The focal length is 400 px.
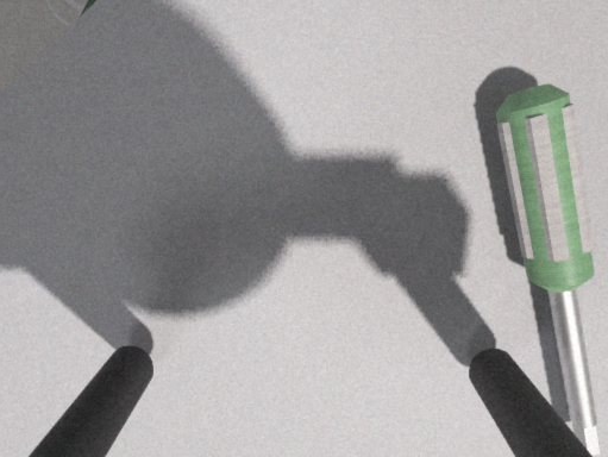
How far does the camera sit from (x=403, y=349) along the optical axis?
11.5 centimetres

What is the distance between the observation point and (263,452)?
12.6cm

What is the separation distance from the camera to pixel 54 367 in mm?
120

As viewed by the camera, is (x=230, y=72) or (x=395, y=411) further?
(x=395, y=411)

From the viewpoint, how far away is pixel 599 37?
0.09 metres

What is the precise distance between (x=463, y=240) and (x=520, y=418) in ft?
0.14

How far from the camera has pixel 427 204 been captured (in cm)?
10.3

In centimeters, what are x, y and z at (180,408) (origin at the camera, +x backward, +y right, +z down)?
(-12.3, -3.8, 5.5)

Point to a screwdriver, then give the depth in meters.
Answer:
[553, 226], 0.089 meters

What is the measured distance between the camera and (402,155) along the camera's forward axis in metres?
0.10

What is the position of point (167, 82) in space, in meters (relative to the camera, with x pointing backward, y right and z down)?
(-0.097, -0.033, -0.035)

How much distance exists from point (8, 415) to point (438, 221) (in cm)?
14.2

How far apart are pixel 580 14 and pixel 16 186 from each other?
14.3 centimetres

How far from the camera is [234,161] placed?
10.2 centimetres

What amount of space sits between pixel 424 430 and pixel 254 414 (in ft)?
0.17

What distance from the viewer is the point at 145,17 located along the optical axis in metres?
0.09
